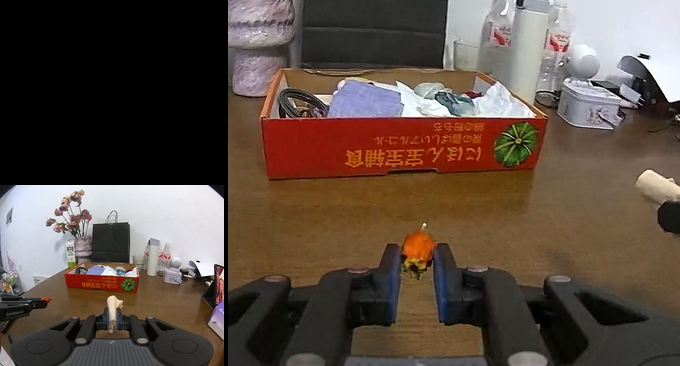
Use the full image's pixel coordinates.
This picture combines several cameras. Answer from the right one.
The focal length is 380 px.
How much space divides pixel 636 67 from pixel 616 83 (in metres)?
0.072

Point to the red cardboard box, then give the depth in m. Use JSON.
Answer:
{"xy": [403, 145], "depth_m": 0.387}

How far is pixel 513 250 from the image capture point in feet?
1.054

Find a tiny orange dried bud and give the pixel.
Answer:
(418, 249)

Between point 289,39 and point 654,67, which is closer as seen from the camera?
point 289,39

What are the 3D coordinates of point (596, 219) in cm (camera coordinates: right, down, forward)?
(15.1, 3.9, 38.1)

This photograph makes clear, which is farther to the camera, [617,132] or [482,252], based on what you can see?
[617,132]

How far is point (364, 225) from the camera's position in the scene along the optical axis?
0.324m

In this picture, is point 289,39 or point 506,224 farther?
point 289,39

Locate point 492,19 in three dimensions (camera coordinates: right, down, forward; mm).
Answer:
(83, -328, 711)

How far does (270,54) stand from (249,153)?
0.824ft

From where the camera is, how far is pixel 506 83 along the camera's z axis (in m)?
0.681

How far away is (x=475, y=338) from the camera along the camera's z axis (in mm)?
233

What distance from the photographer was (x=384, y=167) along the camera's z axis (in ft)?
1.297

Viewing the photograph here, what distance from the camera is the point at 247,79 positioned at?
57.2cm

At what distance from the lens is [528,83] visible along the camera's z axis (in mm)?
667

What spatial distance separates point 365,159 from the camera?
1.259ft

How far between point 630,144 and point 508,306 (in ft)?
1.967

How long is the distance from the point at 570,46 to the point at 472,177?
1.759 ft
